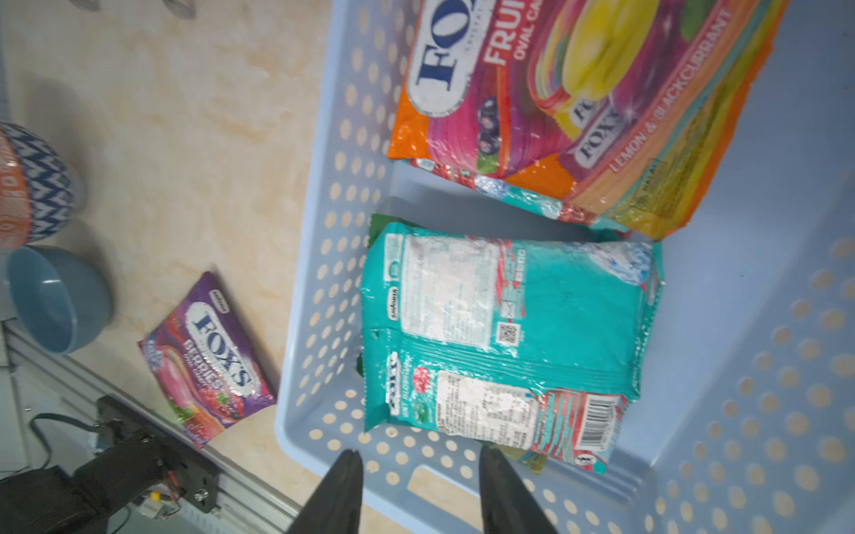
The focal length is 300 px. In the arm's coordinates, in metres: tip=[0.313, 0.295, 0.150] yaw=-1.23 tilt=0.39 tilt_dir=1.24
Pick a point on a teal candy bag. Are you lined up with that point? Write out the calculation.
Teal candy bag: pixel (509, 320)
Where the gripper would land: (467, 347)
Error right in the picture: about 0.022 m
Error up in the picture: about 0.018 m
Picture right, in the arm's axes = (cos(yaw), sin(yaw)) = (cos(-1.23), sin(-1.23)) = (0.334, -0.942)
Picture up, in the arm's axes = (-sin(yaw), cos(yaw)) = (0.942, 0.334)
Move = error right * picture right + error up * picture up = 0.022 * (0.334, -0.942) + 0.018 * (0.942, 0.334) = (0.024, -0.015) m
Goal = tip + move = (0.313, 0.295) + (0.024, -0.015) = (0.337, 0.280) m
Distance to move = sqrt(0.024^2 + (-0.015)^2) = 0.028 m
Lined up (within 0.02 m)? 0.028 >= 0.02, so no
